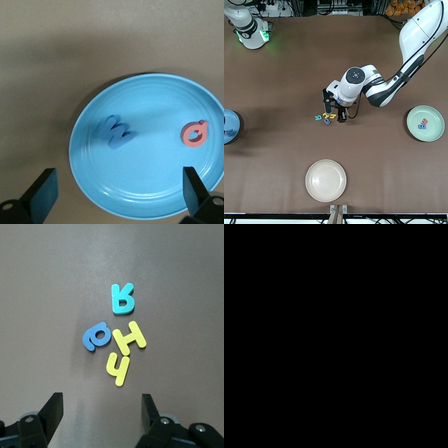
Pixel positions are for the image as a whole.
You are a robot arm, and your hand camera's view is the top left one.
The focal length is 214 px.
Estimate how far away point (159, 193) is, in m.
0.29
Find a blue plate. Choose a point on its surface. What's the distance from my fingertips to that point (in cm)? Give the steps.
Where the fingertips would meet: at (120, 169), depth ~ 16.4 cm
Blue plate: at (151, 180), depth ~ 28.9 cm
Forward = object depth - fingertip depth = 28.9 - 16.4 = 12.5 cm
Right of the fingertips ~ 3.3 cm
Down from the fingertips ~ 6.0 cm
Total distance = sqrt(forward**2 + right**2 + down**2) = sqrt(12.5**2 + 3.3**2 + 6.0**2) = 14.3 cm
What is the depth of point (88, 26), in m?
0.23
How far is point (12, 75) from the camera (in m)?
0.24
